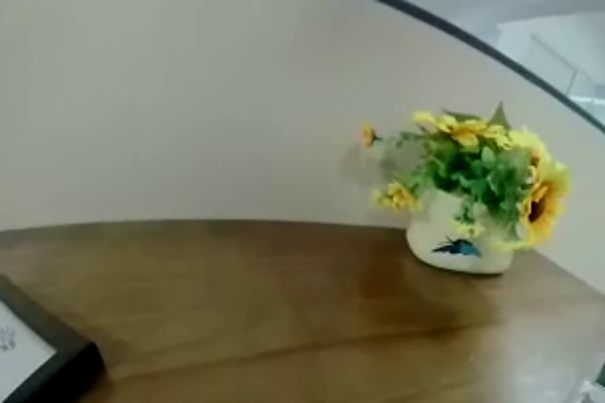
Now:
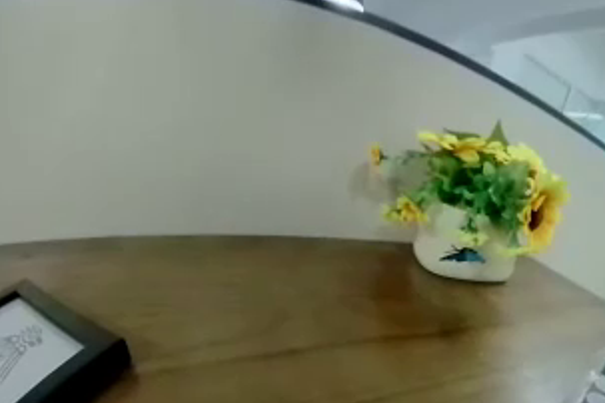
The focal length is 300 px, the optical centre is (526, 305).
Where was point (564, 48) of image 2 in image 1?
[572, 31]
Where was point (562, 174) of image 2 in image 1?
[565, 162]
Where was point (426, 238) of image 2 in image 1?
[419, 226]
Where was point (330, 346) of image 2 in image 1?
[312, 347]
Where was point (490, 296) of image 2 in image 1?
[484, 290]
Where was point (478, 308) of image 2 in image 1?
[472, 303]
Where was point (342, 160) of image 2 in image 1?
[333, 141]
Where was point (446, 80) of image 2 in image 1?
[447, 58]
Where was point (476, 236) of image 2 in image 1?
[472, 227]
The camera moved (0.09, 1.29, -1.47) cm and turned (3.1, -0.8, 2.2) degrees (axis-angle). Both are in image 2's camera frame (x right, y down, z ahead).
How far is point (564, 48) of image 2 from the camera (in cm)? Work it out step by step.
Match in image 1: (572, 31)
Lens distortion: too large to triangulate
Depth by eye ≈ 288.8 cm
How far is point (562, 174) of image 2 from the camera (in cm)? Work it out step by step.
Match in image 1: (565, 162)
Lens distortion: too large to triangulate
Depth by eye ≈ 56.4 cm
